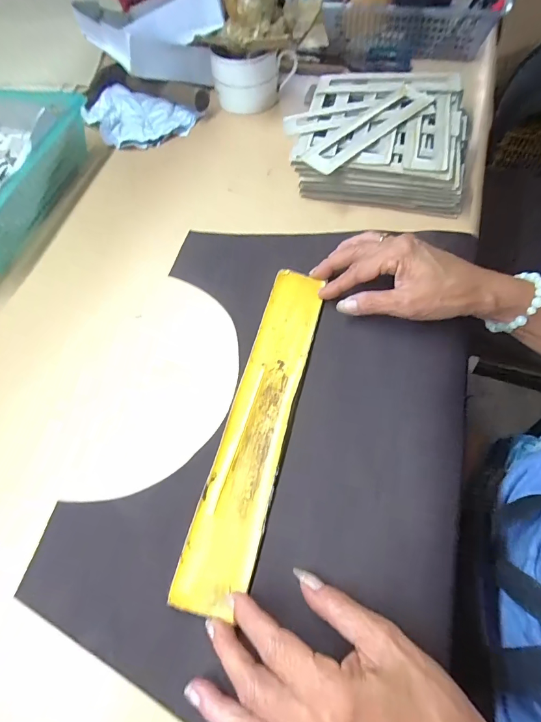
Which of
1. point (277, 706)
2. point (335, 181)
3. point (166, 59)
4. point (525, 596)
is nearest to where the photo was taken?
point (277, 706)

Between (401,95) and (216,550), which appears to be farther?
(401,95)

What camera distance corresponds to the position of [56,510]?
256 millimetres

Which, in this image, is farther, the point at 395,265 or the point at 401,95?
the point at 401,95

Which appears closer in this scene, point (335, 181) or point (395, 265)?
point (395, 265)

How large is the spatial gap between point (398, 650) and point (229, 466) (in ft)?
0.465

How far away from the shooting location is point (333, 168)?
35.9cm

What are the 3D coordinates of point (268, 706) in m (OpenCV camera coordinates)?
(-0.001, 0.168, 0.177)

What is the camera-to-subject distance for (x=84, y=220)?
434 millimetres

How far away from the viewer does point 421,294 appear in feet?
0.895

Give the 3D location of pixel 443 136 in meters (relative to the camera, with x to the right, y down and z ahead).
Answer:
(0.175, -0.226, 0.366)

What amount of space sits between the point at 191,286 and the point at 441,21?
484 mm

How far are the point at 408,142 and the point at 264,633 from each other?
0.421 meters

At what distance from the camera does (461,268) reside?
0.911ft

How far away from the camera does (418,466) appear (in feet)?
1.031

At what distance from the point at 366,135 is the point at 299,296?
0.192 meters

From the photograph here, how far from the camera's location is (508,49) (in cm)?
118.2

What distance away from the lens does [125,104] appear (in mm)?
460

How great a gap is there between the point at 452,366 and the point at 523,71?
63.9cm

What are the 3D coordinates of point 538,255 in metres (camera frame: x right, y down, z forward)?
(1.014, -0.398, 1.376)

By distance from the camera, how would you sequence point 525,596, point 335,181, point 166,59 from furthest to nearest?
point 166,59 > point 335,181 > point 525,596

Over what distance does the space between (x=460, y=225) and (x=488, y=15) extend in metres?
0.311

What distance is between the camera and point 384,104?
0.391 m
